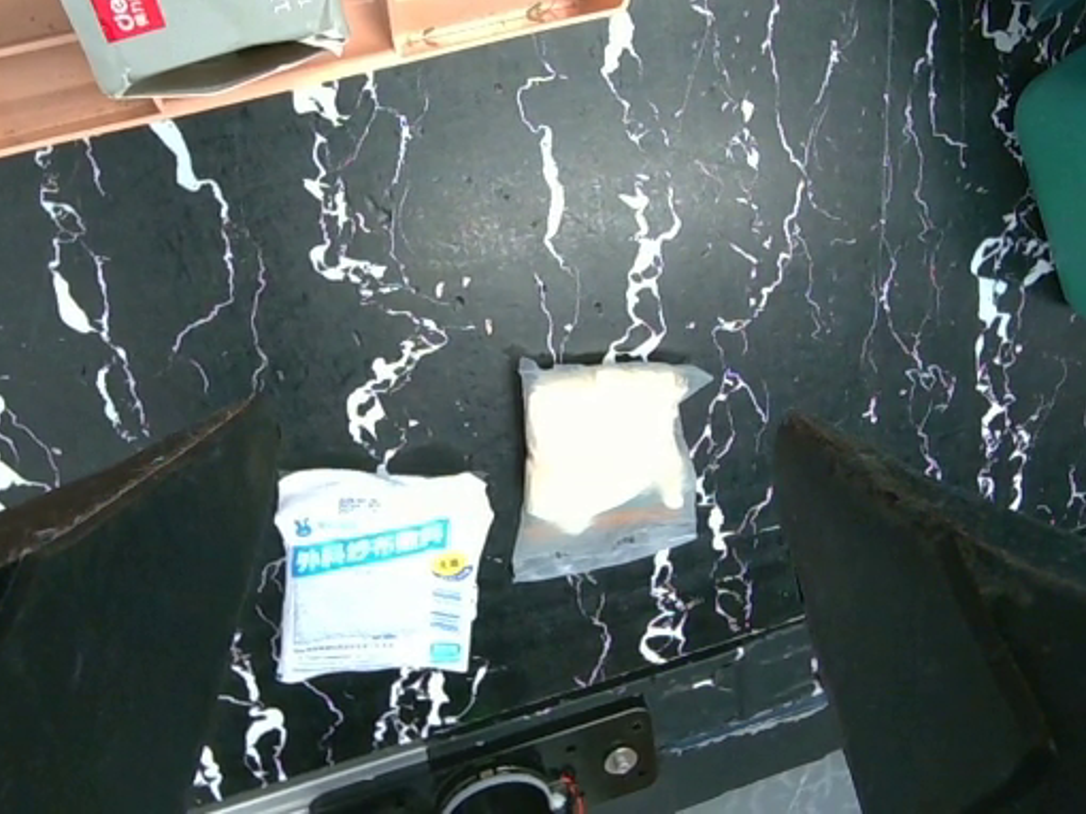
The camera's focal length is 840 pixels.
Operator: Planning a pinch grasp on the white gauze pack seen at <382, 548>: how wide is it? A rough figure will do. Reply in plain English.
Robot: The breadth of the white gauze pack seen at <382, 548> is about 9 cm.
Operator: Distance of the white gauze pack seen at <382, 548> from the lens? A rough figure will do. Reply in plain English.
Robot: The range from the camera to the white gauze pack seen at <382, 548> is 38 cm.
